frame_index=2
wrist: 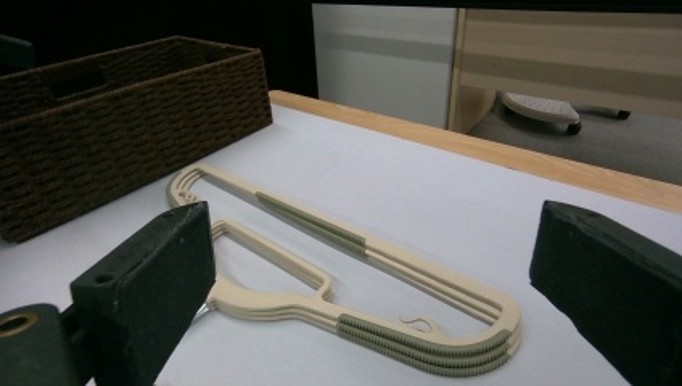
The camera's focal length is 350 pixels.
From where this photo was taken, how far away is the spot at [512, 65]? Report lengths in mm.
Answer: 1337 millimeters
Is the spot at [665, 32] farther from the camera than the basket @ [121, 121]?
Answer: Yes
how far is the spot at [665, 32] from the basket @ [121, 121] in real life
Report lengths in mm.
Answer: 1426 millimeters
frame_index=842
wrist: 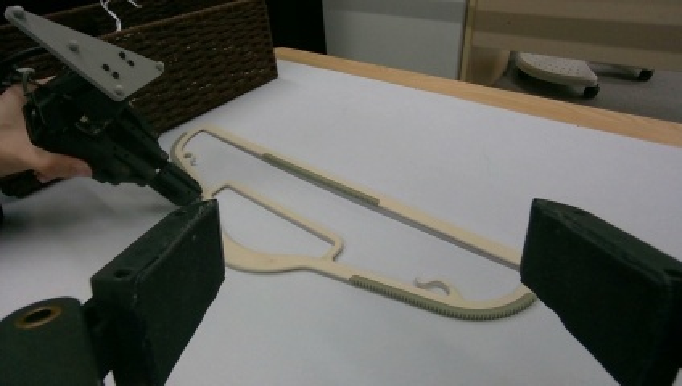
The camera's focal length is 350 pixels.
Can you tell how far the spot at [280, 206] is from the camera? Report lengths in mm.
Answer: 318 millimeters
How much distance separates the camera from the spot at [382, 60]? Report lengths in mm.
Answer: 1611 millimeters
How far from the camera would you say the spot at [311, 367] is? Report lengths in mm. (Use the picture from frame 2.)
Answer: 245 millimeters
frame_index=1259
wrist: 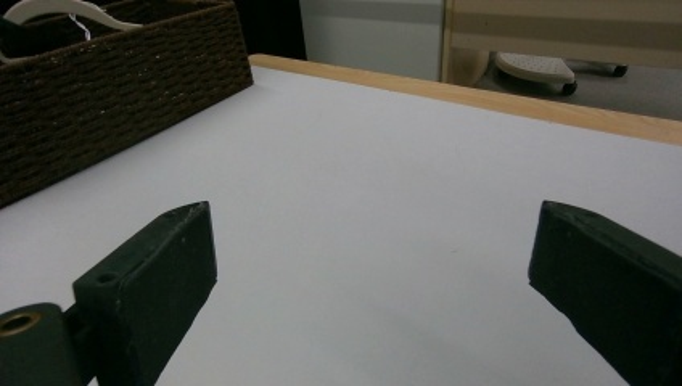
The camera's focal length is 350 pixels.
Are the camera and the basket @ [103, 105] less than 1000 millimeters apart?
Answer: Yes
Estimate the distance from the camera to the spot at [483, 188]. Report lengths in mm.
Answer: 304 millimeters
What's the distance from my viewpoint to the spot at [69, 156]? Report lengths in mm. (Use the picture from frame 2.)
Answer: 387 millimeters
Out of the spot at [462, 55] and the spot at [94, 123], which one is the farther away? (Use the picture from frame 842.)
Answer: The spot at [462, 55]
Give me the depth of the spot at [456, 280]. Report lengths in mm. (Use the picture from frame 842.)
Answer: 241 millimeters
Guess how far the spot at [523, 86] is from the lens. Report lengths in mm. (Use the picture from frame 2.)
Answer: 1350 millimeters
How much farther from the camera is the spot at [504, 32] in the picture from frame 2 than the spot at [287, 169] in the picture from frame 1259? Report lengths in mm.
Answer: 937 millimeters
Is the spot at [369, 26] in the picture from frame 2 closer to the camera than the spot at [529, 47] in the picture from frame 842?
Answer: No
